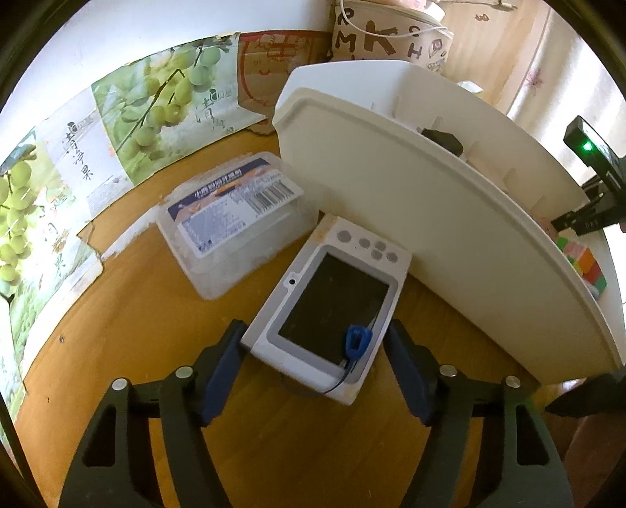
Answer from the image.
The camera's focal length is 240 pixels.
1. the depth at the spot at pixel (454,96)? Roughly is fine.
20 centimetres
2. Which is closer to where the photo was taken from, the spot at pixel (387,163) or the spot at pixel (332,197)?
The spot at pixel (387,163)
3. I'd like the distance from the camera to the spot at pixel (335,438). Roughly is fine.
10 centimetres
